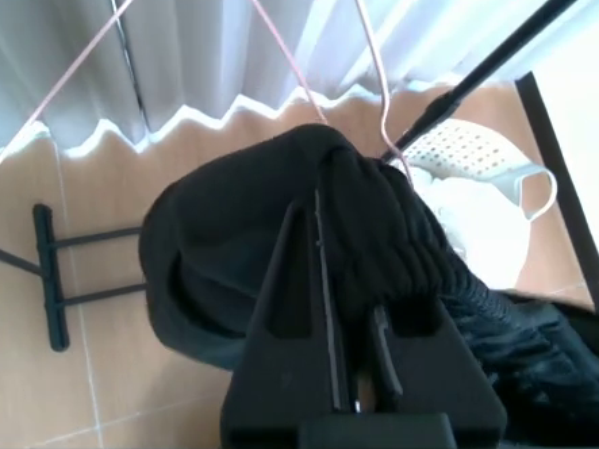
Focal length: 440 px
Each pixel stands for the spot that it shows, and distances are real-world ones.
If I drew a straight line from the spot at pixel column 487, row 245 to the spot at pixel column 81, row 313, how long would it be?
approx. 110 cm
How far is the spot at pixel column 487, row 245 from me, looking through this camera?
approx. 113 cm
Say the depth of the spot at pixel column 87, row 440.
approx. 114 cm
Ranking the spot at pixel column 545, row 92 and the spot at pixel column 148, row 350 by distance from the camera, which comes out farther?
the spot at pixel column 545, row 92
